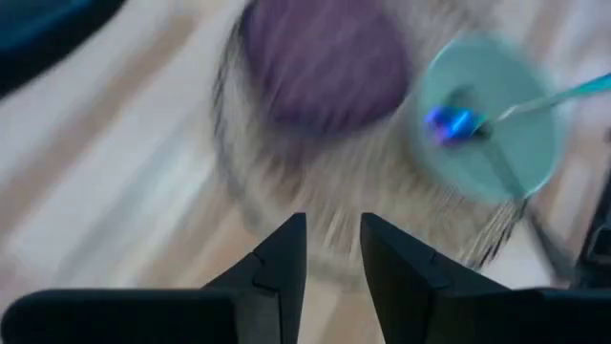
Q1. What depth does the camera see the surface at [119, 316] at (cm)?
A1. 3.6 cm, roughly.

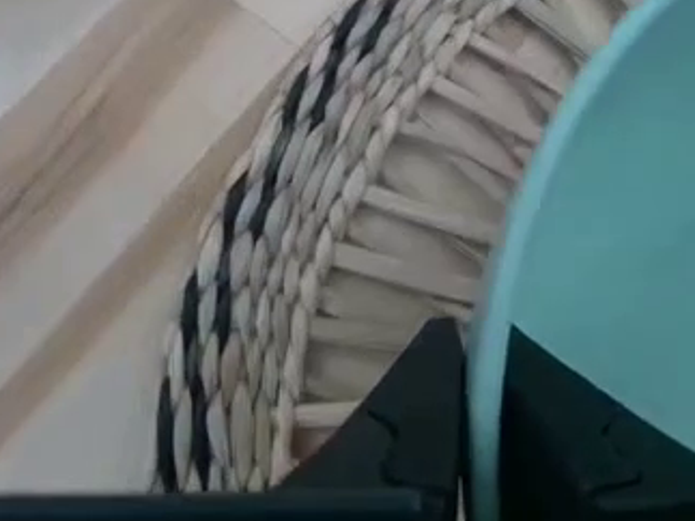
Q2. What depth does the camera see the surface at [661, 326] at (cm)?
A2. 12.3 cm, roughly.

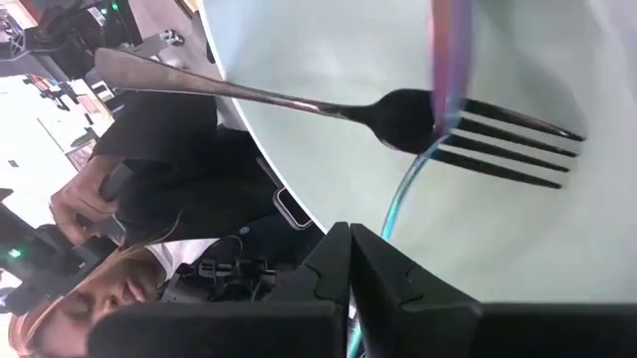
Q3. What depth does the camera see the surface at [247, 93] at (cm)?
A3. 14.0 cm, roughly.

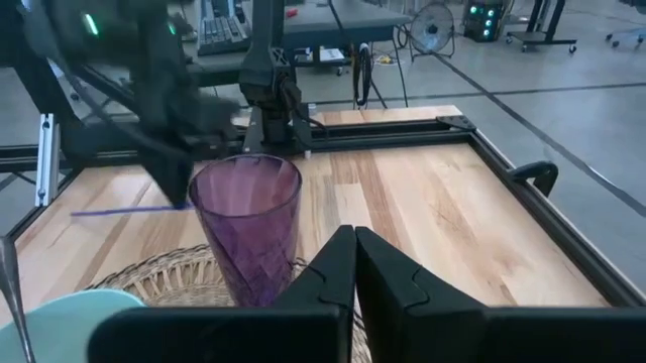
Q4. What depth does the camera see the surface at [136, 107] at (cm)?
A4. 33.1 cm, roughly.

